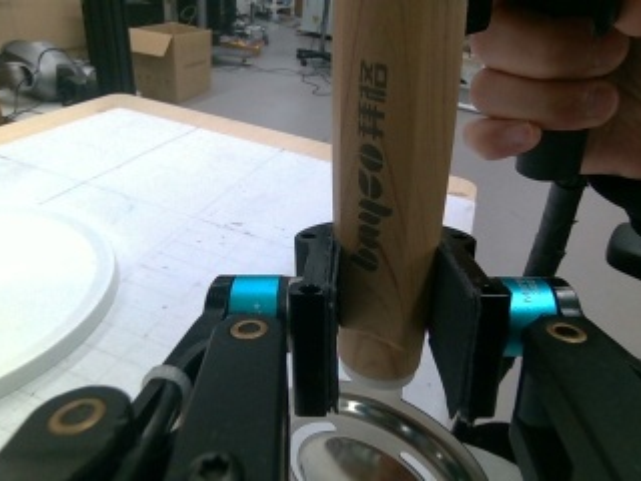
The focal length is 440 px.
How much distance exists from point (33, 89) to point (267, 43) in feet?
8.32

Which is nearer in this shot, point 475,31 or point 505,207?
point 475,31

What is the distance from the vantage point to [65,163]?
466 mm

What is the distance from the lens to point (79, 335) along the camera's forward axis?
0.27 metres

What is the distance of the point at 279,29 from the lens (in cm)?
487.9

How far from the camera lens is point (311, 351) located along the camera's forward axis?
0.261 ft

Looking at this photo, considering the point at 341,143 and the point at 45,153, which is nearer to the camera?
the point at 341,143

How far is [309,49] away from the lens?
3.93 metres

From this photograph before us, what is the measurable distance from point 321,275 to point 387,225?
1.8cm

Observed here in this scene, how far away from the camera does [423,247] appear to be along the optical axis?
0.299 ft

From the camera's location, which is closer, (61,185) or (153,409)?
(153,409)

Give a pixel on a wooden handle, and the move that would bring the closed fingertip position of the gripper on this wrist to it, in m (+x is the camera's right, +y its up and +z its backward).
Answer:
(395, 189), offset (0.000, 0.018, 0.027)

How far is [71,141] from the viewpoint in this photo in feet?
1.69

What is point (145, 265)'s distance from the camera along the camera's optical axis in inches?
13.53

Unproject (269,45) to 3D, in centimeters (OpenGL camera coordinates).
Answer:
(-49.6, 192.0, -428.5)

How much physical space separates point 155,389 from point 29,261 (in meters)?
0.31

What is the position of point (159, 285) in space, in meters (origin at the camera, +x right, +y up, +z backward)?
(-0.119, -0.033, -0.327)

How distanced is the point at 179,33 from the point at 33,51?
76.4 cm
